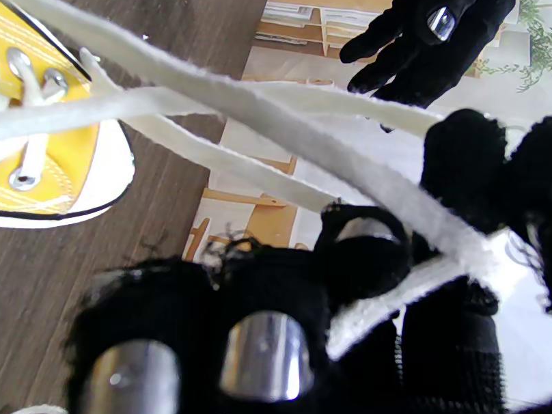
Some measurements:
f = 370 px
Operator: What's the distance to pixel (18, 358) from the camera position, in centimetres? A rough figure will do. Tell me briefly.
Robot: From the viewpoint of this photo, pixel (18, 358) is 24 centimetres away.
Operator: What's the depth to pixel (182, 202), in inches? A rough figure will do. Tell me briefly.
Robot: Pixel (182, 202) appears at a camera distance of 17 inches.
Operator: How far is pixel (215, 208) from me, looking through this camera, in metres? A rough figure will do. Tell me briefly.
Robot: Pixel (215, 208) appears at a camera distance of 0.45 metres.
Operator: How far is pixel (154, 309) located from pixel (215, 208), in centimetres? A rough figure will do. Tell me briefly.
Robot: Measured in 3D, the distance from pixel (154, 309) to pixel (215, 208) is 38 centimetres.
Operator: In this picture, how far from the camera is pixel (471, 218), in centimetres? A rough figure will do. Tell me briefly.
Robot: Pixel (471, 218) has a depth from the camera of 8 centimetres.
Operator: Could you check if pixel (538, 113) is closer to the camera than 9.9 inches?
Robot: No
